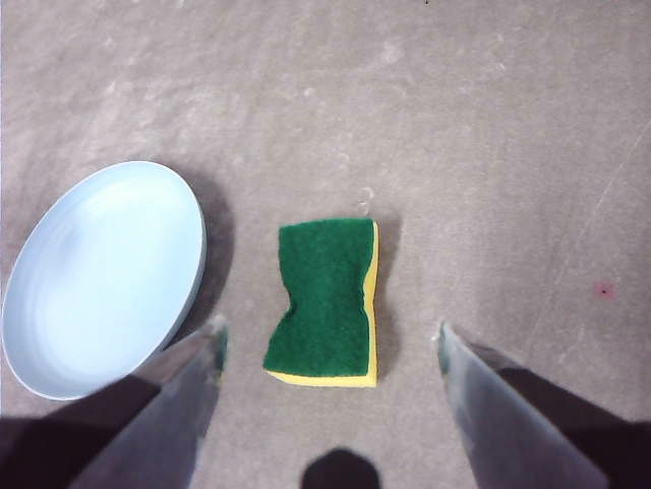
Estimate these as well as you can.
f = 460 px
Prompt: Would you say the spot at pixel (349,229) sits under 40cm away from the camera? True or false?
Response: true

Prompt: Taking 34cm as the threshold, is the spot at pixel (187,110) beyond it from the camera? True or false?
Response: true

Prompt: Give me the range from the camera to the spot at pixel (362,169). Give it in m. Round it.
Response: Depth: 0.35m.

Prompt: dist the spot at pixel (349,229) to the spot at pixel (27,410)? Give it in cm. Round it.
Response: Around 31cm.

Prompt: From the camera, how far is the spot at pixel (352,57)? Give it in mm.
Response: Roughly 398mm.

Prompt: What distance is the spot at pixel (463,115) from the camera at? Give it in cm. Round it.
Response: 33cm, roughly.

